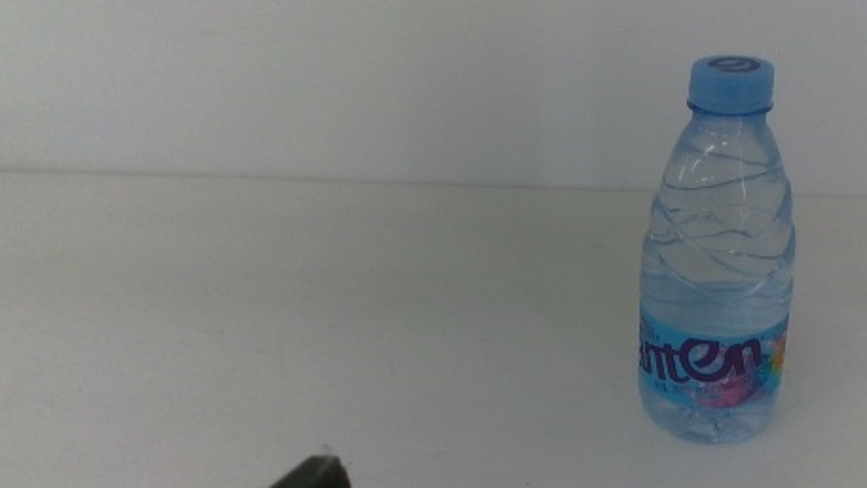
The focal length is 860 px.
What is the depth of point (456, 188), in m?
0.643
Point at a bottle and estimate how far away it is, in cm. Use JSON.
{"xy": [716, 283], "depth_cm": 34.6}
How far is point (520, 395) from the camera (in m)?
0.418
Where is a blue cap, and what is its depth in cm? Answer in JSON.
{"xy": [729, 76], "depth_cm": 31.3}
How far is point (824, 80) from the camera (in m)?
0.579
